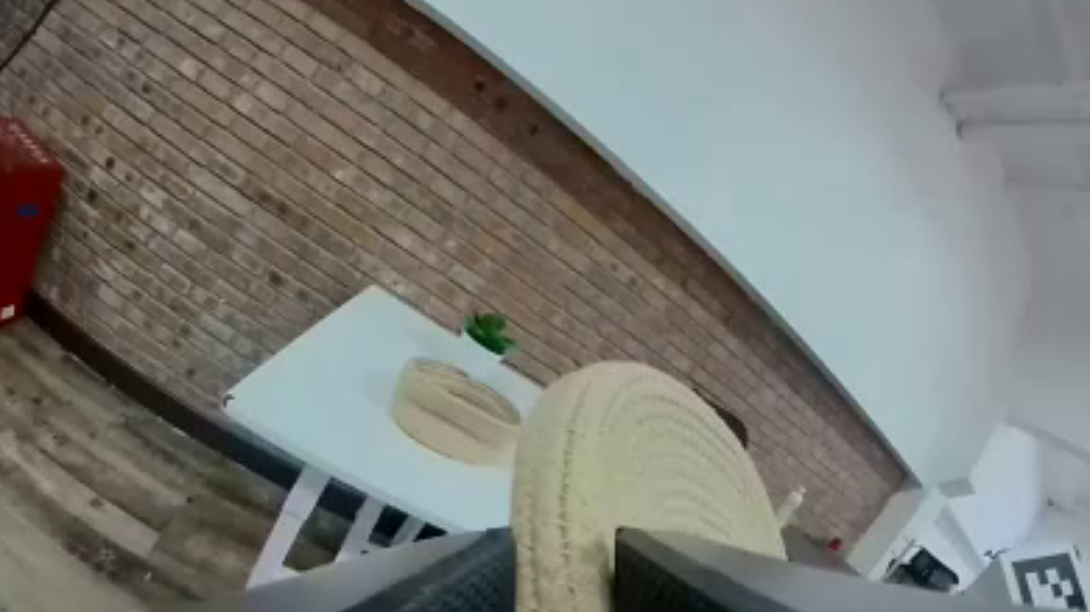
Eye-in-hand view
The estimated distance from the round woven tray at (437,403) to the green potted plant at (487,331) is 35 centimetres.
